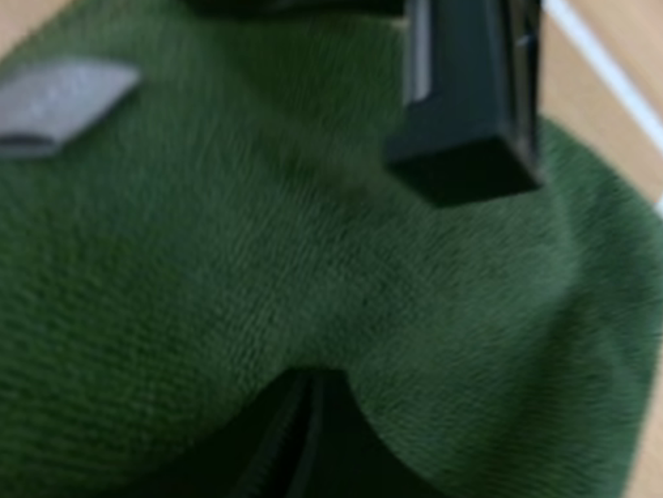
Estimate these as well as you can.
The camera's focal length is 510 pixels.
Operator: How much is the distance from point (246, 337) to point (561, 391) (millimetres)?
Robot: 111
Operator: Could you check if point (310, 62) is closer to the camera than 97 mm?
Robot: nope
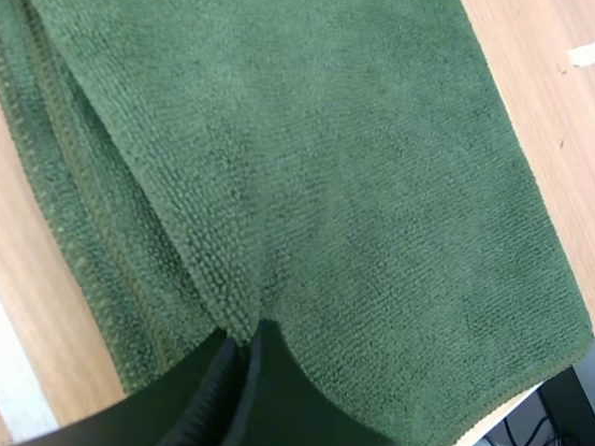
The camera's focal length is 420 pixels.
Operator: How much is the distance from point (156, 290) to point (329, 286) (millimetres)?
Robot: 62
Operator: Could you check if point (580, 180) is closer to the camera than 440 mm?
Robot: yep
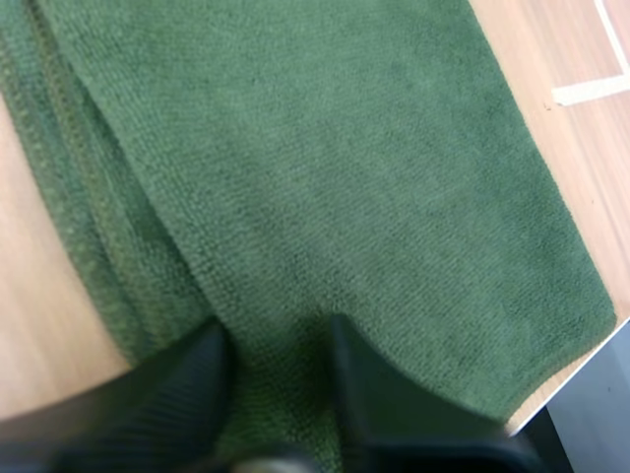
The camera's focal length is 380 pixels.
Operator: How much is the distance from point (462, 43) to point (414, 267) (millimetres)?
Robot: 123
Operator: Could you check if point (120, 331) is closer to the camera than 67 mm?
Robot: nope
